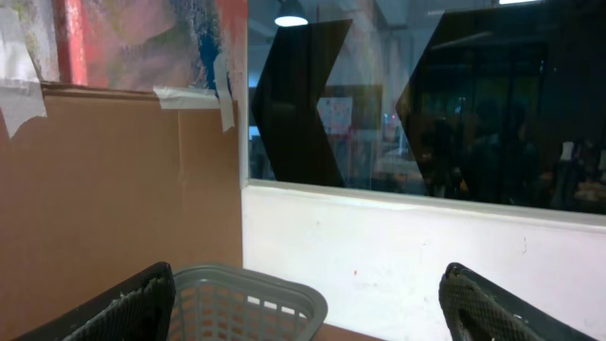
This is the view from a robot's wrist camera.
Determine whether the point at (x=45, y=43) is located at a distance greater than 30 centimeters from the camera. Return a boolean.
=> True
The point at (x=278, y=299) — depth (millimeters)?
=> It's 522 millimeters away.
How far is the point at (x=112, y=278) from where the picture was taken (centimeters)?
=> Estimated at 54.3 centimeters.
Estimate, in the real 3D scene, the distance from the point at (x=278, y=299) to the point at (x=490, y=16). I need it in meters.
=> Close to 0.709 meters.
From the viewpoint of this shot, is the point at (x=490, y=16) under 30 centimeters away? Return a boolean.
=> False
